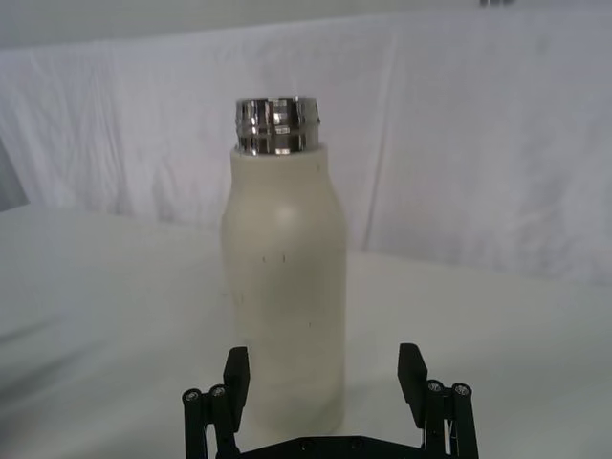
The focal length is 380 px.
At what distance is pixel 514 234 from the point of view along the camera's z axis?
1.693 ft

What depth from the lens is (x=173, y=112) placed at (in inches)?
25.40

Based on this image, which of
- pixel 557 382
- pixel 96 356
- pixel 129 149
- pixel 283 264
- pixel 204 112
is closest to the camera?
pixel 283 264

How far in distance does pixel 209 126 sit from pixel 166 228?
0.20m

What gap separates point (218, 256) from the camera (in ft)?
1.84

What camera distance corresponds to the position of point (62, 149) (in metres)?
0.79

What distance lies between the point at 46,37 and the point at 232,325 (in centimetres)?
105.7

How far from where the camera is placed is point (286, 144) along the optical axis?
0.17 m

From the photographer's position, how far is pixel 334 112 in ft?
1.76

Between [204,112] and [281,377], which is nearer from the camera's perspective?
[281,377]

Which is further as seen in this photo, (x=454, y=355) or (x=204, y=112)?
(x=204, y=112)

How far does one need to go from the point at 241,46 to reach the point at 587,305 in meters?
0.56

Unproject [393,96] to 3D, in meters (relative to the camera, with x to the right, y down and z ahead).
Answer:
(0.112, -0.186, 0.500)

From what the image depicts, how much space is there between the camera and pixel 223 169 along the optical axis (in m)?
0.65

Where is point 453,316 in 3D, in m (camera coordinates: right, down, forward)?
(0.154, 0.086, 0.400)

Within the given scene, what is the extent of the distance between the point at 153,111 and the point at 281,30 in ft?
0.91

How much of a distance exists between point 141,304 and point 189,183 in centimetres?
30.2

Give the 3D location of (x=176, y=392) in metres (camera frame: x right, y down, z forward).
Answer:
(-0.111, 0.131, 0.313)

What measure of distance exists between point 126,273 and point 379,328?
357 millimetres

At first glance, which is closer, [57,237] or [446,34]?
[446,34]

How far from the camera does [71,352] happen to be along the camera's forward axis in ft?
1.20

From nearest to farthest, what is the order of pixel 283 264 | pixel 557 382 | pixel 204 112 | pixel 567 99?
1. pixel 283 264
2. pixel 557 382
3. pixel 567 99
4. pixel 204 112

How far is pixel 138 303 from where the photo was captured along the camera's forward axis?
0.45 m
